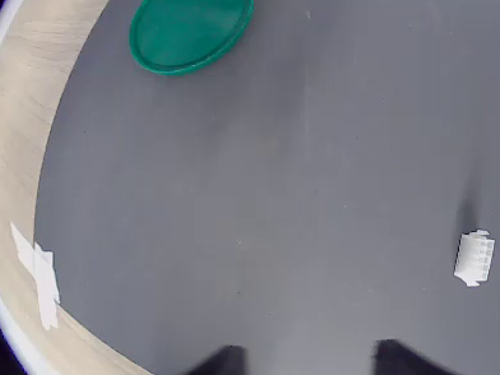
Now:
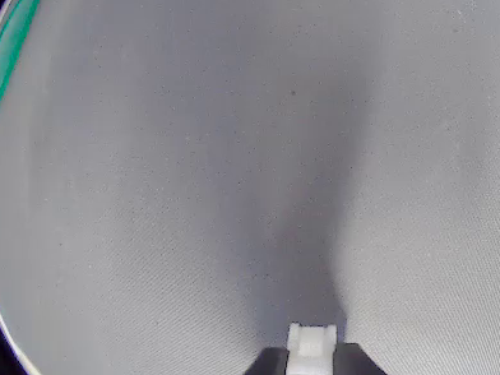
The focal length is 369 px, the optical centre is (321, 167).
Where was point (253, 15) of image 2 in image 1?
[450, 99]
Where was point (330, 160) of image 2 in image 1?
[476, 166]
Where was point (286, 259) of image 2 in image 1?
[457, 205]
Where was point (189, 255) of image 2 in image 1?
[418, 201]
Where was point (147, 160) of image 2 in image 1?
[403, 154]
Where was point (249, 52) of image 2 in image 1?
[450, 116]
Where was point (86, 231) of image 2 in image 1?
[350, 187]
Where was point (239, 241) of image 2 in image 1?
[441, 195]
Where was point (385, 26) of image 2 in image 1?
[495, 115]
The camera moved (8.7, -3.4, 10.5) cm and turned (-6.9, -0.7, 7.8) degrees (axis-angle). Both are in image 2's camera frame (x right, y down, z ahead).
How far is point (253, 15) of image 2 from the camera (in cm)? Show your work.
Same point in image 1: (450, 99)
Lens distortion: too large to triangulate
Estimated depth: about 8.3 cm
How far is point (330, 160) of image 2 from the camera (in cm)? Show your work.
Same point in image 1: (476, 166)
Lens distortion: too large to triangulate
Estimated depth: about 8.4 cm
